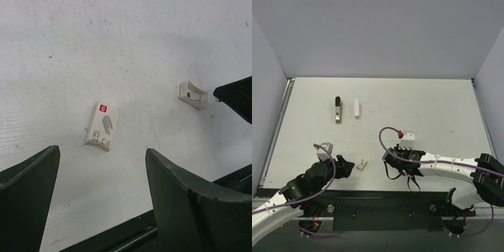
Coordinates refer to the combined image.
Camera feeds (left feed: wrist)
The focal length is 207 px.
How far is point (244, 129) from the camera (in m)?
0.411
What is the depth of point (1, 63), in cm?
21.8
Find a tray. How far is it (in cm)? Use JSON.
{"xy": [193, 94], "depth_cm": 34.9}
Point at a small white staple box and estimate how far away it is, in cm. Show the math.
Pixel: (103, 126)
Edge pixels: (89, 121), (114, 129)
Span in the image = √((114 - 89)² + (129 - 121)²) = 26 px
Physical span ≈ 3.1 cm
Distance from the camera = focal length · physical span / span in the image = 207 · 3.1 / 26 = 24.7 cm
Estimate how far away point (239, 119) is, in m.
0.409
